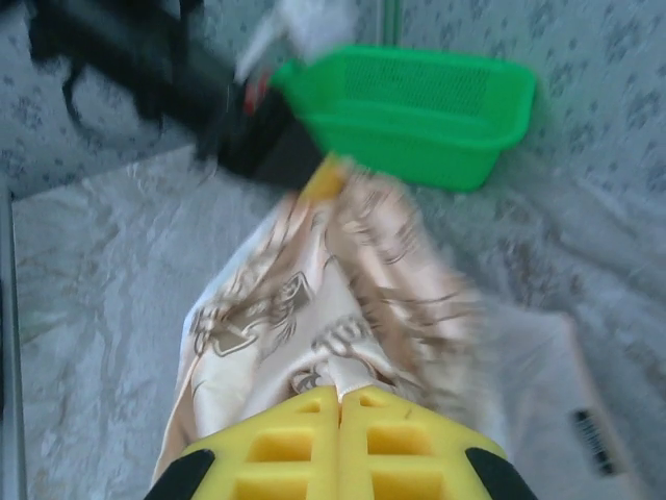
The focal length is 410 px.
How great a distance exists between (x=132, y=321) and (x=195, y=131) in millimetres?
265

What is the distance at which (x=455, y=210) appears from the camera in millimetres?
527

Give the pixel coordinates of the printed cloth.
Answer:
(303, 302)

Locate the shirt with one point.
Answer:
(385, 244)

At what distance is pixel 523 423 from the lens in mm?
333

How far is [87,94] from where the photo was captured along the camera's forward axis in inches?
23.41

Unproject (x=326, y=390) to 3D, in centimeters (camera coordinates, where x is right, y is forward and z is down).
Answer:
(-0.2, 8.7, 3.0)

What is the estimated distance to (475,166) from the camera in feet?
1.634

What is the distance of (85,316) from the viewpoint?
0.436m

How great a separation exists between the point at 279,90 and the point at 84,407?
0.330 meters

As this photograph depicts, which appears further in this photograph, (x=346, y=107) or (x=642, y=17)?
(x=346, y=107)

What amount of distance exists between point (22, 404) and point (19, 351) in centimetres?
6.6

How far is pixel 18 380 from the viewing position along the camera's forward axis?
1.256ft

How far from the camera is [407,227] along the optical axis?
0.243 metres

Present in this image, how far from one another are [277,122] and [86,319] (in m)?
0.333

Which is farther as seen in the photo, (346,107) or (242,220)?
(346,107)

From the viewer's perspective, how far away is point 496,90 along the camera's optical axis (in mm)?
629

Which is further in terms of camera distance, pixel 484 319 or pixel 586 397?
pixel 484 319

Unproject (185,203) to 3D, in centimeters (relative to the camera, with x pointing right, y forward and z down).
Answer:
(-20.8, 56.8, -6.6)
